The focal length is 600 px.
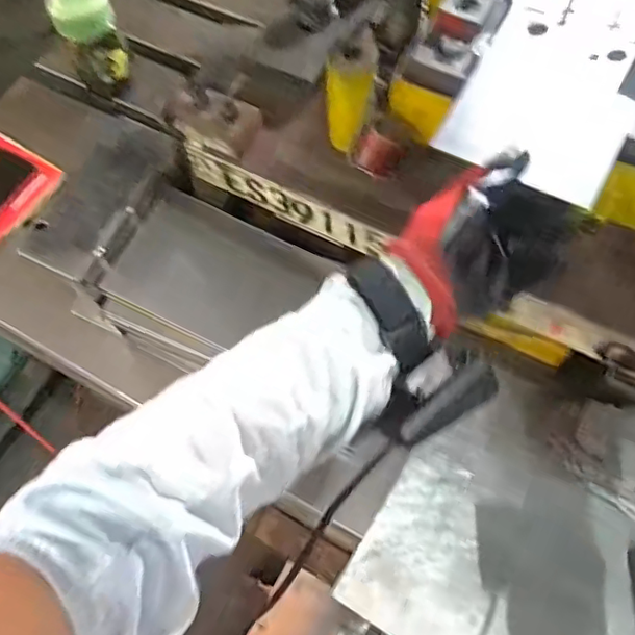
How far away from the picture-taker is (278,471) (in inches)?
12.29

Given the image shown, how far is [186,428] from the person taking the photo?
0.289 metres

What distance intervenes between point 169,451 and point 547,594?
37.7 centimetres

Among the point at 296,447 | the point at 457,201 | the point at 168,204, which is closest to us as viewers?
the point at 296,447

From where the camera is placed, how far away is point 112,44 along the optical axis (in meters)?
0.709

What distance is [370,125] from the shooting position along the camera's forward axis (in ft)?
1.676

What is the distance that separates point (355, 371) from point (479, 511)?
282 mm

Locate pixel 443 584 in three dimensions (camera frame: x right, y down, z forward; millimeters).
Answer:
(108, 227, 514)

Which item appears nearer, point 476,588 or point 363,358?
point 363,358

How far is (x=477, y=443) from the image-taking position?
55.5 centimetres

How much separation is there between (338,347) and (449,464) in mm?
276

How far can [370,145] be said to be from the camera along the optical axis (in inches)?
20.56

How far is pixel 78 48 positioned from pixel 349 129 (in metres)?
0.405

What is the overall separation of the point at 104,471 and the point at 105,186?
378 millimetres

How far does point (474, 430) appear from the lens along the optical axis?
1.834 feet

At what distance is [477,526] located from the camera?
53.1 cm

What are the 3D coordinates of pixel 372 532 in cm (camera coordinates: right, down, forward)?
(4.8, 18.8, 52.6)

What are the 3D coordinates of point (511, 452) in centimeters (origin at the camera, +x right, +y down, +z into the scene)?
(17.7, 12.3, 54.9)

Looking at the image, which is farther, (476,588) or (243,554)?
(243,554)

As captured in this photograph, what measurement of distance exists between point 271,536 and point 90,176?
2.970 feet

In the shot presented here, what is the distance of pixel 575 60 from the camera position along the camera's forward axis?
0.474m

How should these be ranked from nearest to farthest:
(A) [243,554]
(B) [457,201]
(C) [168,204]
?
(B) [457,201], (C) [168,204], (A) [243,554]

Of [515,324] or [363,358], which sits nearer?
[363,358]
